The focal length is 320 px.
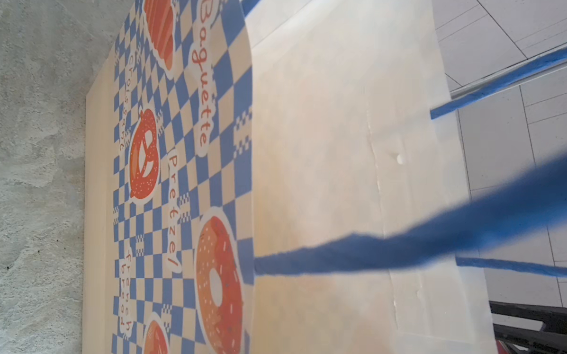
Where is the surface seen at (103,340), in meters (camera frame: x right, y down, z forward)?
(-0.134, 0.113, 0.214)

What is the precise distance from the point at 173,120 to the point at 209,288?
2.89 inches

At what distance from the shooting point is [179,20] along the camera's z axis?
0.138 meters

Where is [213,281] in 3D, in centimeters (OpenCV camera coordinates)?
(-2.5, 3.4, 10.7)

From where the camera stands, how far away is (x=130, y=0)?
37.1 centimetres

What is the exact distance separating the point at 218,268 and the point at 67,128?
0.920ft

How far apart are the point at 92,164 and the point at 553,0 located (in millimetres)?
763

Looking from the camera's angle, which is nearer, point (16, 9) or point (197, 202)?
point (197, 202)

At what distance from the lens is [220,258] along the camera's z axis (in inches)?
4.10

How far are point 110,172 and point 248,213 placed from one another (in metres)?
0.178

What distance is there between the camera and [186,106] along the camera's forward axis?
131mm

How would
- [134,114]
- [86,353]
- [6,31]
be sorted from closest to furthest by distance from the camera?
[134,114] < [86,353] < [6,31]

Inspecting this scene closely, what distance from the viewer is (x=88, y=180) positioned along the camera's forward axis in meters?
0.280

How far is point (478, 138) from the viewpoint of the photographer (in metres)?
0.875

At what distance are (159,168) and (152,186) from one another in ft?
0.044

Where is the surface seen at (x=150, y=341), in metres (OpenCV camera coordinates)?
(-0.066, 0.077, 0.147)

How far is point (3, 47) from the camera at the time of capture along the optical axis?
0.270 metres

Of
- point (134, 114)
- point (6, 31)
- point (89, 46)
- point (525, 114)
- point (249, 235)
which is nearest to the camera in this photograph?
point (249, 235)

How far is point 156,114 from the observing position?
157mm

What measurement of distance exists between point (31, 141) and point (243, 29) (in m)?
0.278

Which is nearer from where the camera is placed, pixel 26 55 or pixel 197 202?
pixel 197 202

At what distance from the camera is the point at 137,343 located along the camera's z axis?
0.161m

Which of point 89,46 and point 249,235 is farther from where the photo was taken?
point 89,46
